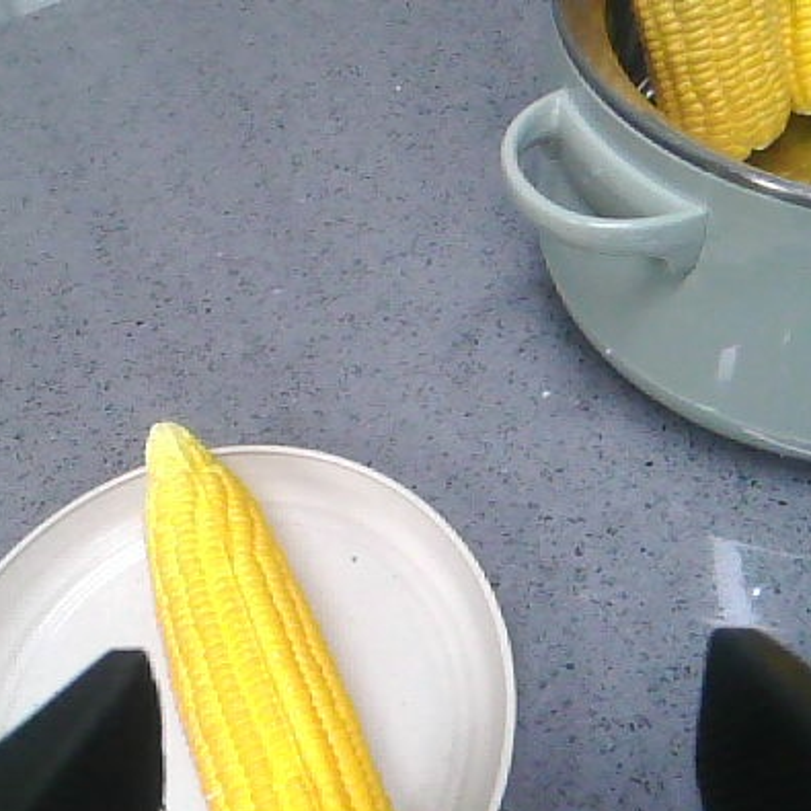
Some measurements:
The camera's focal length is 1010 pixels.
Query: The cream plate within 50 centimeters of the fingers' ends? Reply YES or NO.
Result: YES
